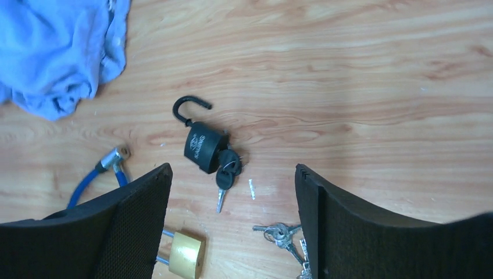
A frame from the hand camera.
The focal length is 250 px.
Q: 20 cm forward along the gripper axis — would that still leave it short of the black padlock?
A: no
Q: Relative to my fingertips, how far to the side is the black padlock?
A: left by 4.0 cm
